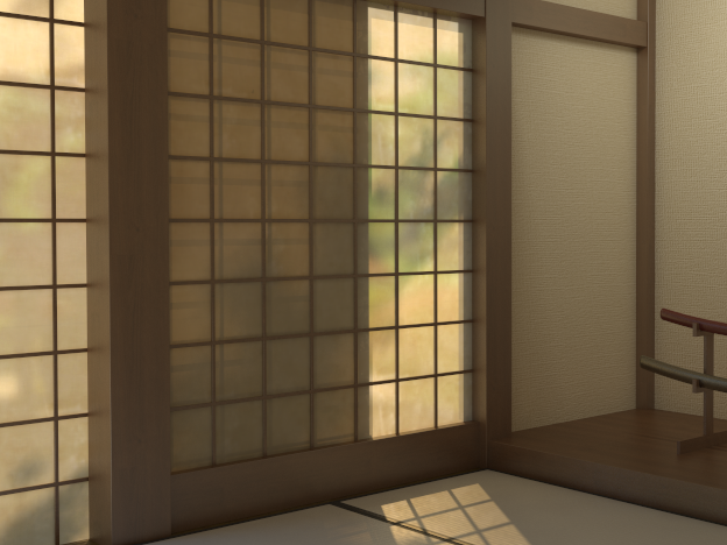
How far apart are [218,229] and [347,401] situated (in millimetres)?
1039

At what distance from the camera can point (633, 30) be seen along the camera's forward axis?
5.87m

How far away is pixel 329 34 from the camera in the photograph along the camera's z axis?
4.55m

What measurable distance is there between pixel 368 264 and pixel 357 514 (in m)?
1.13

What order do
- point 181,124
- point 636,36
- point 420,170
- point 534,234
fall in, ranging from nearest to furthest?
1. point 181,124
2. point 420,170
3. point 534,234
4. point 636,36

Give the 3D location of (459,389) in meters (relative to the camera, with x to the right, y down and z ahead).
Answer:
(0.48, 0.58, 5.16)

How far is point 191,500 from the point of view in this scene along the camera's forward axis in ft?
13.5

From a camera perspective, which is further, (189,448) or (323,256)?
(323,256)

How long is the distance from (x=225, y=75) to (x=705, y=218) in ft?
9.79

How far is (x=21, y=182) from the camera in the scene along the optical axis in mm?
3760

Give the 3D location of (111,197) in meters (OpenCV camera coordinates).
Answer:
(-0.93, -0.28, 3.78)

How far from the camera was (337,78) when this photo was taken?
4590mm

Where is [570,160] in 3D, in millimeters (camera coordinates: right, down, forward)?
(1121, -611, 5651)

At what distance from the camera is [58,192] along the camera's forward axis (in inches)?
152

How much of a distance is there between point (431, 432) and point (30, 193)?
2.23 meters

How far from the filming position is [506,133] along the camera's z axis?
5.19m

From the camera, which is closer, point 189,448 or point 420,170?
point 189,448

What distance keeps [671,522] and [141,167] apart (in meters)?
2.53

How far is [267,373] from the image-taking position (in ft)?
14.4

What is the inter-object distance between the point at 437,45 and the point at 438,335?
141 centimetres

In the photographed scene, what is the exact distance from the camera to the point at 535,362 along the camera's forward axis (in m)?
5.51

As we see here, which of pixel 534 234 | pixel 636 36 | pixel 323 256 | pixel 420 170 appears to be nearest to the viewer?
pixel 323 256

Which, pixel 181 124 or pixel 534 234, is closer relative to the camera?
pixel 181 124
